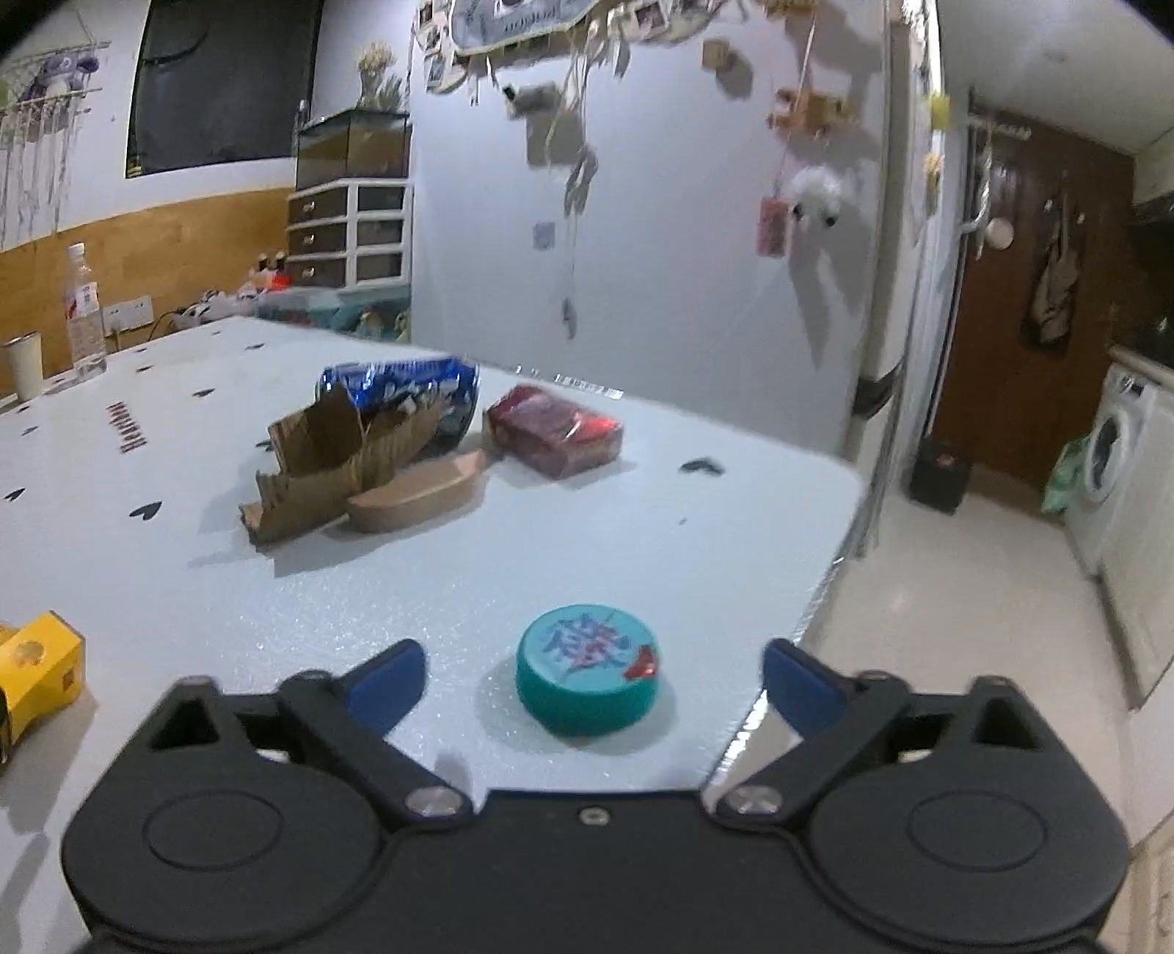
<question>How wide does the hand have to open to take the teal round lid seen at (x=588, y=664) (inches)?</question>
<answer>I'd put it at 1.8 in.</answer>
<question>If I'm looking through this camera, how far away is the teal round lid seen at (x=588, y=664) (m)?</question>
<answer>It's about 0.170 m away.</answer>
